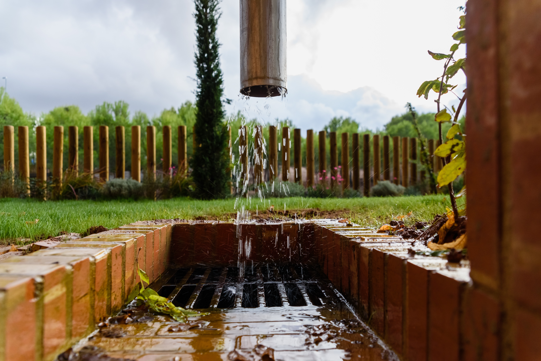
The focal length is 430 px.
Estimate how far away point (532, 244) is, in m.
0.344
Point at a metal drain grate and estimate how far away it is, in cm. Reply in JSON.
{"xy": [248, 287], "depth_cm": 77.9}
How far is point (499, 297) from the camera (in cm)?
37.0
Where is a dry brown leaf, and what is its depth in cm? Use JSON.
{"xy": [450, 245], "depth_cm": 55.5}
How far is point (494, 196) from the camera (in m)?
0.377
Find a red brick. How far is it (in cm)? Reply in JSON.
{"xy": [394, 302], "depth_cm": 52.0}
